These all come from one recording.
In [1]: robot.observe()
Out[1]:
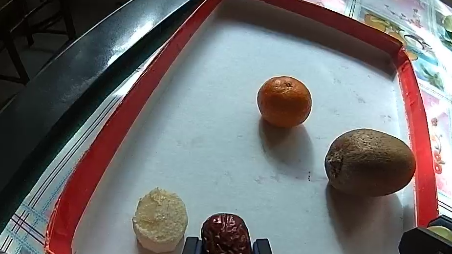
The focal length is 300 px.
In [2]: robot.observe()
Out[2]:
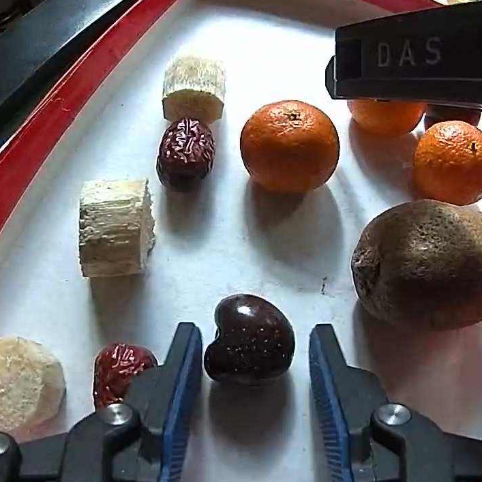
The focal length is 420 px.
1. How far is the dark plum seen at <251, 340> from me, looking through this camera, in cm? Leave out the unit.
10.9
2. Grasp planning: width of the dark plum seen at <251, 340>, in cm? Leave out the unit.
2.2
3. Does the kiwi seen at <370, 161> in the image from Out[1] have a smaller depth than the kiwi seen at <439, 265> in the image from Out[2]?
No
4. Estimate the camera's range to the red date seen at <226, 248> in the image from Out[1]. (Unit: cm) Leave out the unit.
11.2
